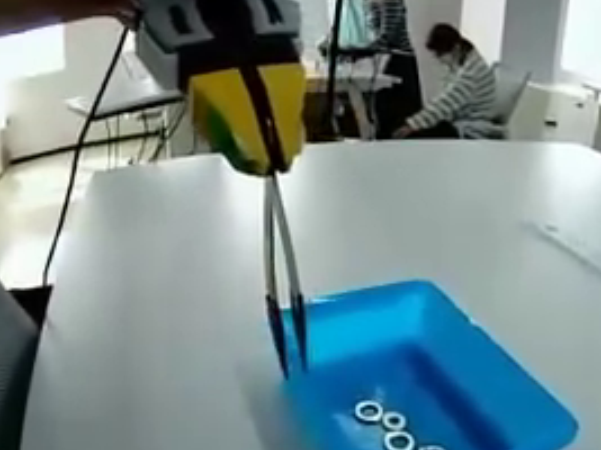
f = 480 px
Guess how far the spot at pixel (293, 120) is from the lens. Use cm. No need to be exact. 18 cm.
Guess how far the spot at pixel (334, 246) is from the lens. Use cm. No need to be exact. 51 cm.
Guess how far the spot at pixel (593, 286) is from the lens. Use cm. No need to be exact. 43 cm.
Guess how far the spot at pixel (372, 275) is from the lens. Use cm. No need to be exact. 45 cm.
